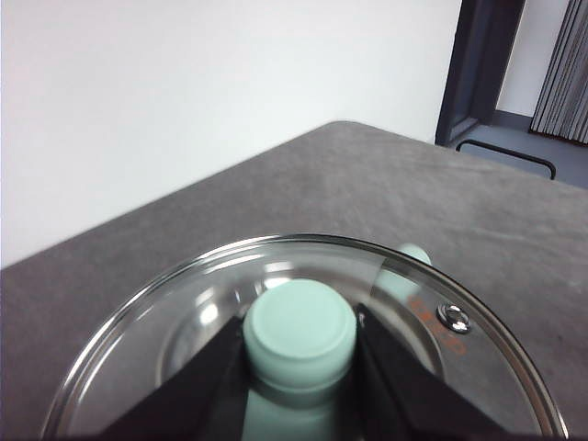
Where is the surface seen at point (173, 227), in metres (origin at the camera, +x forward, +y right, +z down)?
(0.569, -0.174, 0.009)

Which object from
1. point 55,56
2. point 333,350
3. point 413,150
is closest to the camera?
point 333,350

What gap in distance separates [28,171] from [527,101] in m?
3.307

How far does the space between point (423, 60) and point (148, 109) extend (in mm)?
860

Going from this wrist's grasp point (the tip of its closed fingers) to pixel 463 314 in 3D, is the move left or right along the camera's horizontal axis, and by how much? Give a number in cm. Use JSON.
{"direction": "right", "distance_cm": 6.3}

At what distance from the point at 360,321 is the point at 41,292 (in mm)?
464

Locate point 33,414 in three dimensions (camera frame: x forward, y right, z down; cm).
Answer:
(34.2, -21.9, 15.9)

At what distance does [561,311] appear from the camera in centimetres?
46.3

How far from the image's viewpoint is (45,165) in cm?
49.2

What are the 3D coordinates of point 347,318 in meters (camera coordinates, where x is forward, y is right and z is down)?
(0.110, 0.012, 0.026)

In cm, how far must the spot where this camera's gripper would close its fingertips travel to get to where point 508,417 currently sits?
7.4

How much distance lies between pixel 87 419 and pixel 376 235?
0.469 m

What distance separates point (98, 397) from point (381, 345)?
0.346 ft

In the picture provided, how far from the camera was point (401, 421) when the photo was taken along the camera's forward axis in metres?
0.074

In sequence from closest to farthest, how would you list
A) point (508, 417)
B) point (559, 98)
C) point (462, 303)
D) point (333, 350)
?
point (333, 350) < point (508, 417) < point (462, 303) < point (559, 98)

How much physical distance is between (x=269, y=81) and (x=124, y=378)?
64.8 centimetres

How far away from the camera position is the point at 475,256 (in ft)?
1.766

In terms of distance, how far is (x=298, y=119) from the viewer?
0.829 metres

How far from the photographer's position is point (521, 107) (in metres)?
3.077

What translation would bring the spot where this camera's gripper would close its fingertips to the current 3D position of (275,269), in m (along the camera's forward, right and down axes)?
(0.073, -0.013, -0.007)

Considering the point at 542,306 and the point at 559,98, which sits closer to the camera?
the point at 542,306

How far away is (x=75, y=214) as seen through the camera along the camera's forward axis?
0.541 metres

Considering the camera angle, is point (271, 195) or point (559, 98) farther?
point (559, 98)

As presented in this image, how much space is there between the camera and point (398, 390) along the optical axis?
0.078 metres

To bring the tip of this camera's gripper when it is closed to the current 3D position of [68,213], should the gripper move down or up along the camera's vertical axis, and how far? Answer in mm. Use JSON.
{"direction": "up", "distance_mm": 39}

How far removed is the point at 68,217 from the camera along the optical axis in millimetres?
535

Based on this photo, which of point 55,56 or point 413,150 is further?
point 413,150
